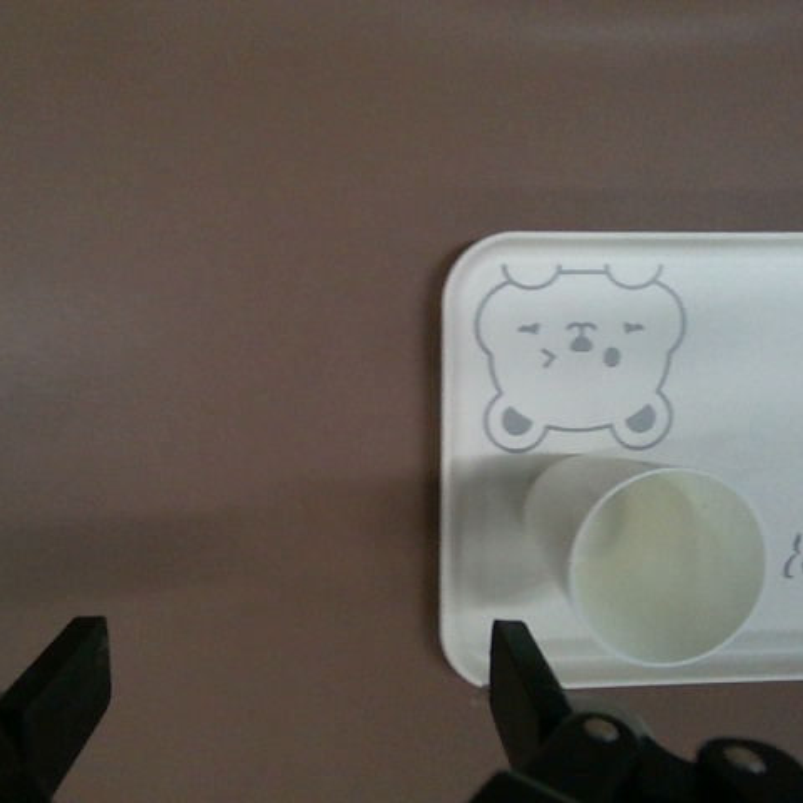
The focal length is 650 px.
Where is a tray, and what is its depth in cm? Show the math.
Location: (726, 342)
Opposite edges: (654, 233), (654, 683)
Size in pixels = 683 - 233 = 450 px
Physical size ≈ 22.5 cm
Depth = focal length * physical size / size in pixels = 650 * 22.5 / 450 = 32.5 cm
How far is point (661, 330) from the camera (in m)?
0.31
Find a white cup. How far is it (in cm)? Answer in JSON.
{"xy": [653, 547], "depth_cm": 32.3}
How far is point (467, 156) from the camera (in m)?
0.30
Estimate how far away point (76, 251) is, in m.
0.30
